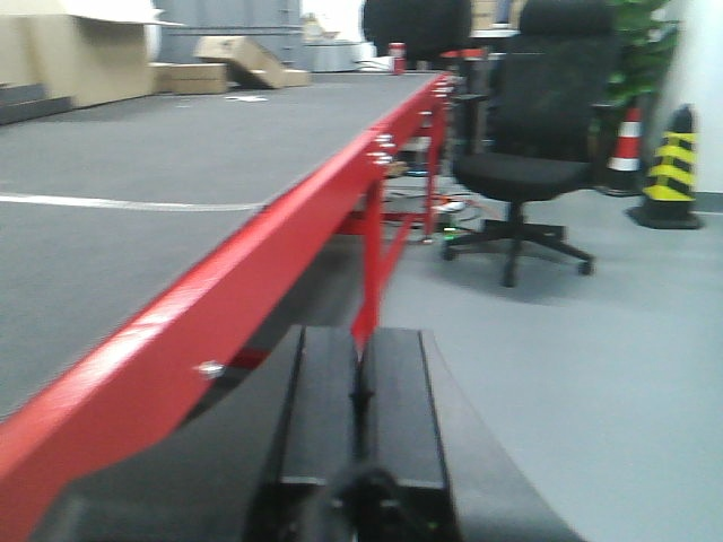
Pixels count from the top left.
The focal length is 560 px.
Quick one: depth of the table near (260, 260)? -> 64.6 cm.
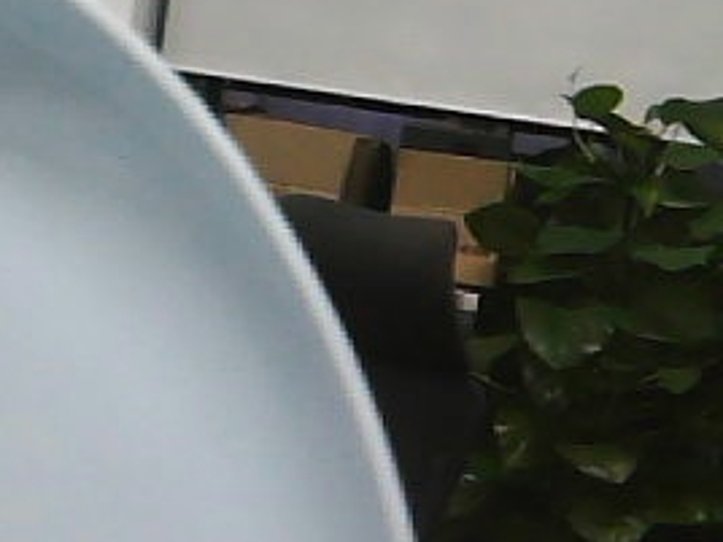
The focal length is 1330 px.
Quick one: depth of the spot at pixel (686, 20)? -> 287.0 cm.
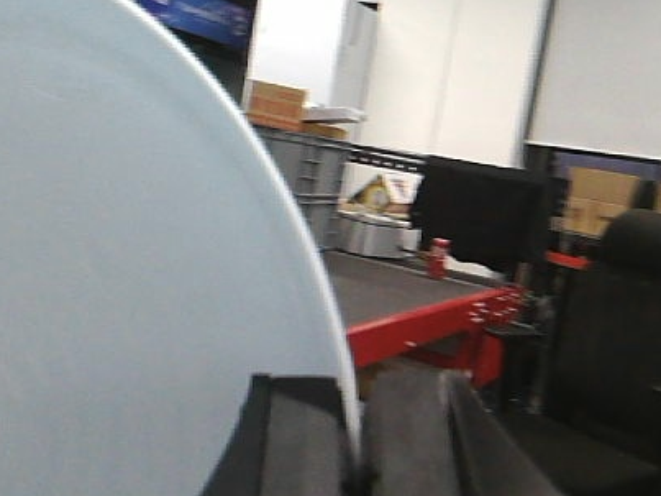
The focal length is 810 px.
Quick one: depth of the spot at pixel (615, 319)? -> 210.0 cm.
